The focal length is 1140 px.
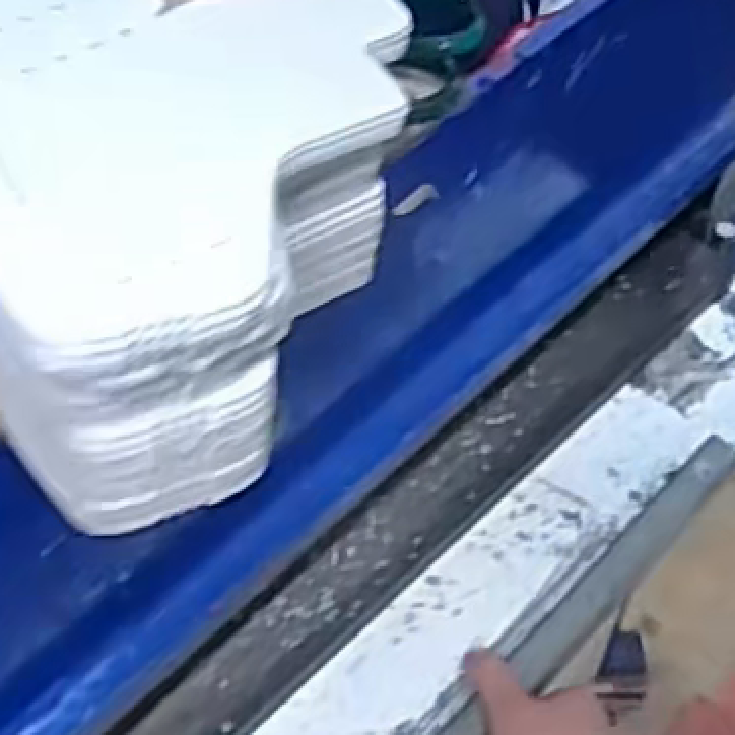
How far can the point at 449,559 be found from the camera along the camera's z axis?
0.75 m

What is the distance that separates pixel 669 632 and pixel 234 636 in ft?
4.12

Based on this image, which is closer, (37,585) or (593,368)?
(37,585)

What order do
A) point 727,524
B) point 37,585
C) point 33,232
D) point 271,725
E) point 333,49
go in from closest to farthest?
point 33,232 → point 333,49 → point 37,585 → point 271,725 → point 727,524

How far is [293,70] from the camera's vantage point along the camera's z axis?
15.28 inches

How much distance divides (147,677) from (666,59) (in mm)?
520

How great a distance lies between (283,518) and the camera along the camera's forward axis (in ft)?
1.98

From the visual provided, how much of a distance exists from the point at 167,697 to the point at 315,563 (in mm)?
118

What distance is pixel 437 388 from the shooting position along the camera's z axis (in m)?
0.66

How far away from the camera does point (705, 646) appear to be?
1.78 metres

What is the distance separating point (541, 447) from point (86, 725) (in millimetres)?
364

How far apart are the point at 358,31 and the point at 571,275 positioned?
0.35 meters

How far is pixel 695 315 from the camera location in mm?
871

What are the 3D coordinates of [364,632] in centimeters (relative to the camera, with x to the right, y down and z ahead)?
(-0.2, 16.3, 72.2)

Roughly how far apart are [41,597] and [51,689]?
54mm

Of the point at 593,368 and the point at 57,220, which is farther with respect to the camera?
the point at 593,368

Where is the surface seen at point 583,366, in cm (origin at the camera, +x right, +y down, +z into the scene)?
(15.3, -0.1, 81.5)

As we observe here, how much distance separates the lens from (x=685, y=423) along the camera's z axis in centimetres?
81.3

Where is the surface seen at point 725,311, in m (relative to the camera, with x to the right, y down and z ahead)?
(0.275, -0.044, 0.880)

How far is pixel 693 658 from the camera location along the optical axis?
5.818ft

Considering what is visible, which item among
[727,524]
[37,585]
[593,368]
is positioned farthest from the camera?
[727,524]

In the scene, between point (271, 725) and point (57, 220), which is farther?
point (271, 725)

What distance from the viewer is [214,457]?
1.210 ft
